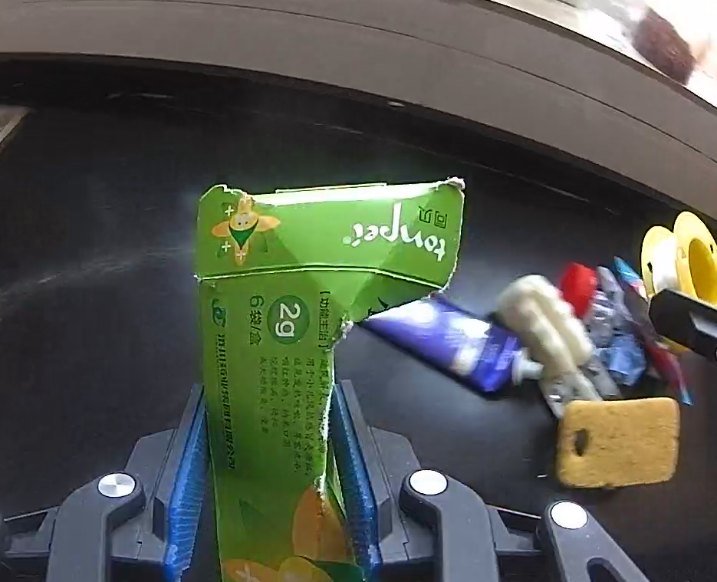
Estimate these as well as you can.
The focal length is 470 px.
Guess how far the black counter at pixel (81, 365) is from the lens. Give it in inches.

Maybe 11.4 in.

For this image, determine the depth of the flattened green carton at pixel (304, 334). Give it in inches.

3.7 in, roughly.

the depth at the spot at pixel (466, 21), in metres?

0.360 m or so.

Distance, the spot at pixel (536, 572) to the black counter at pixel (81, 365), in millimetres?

Just about 317 mm.

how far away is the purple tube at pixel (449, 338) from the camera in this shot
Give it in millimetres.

I'd estimate 358 mm.

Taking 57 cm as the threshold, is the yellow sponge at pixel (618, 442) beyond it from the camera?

no

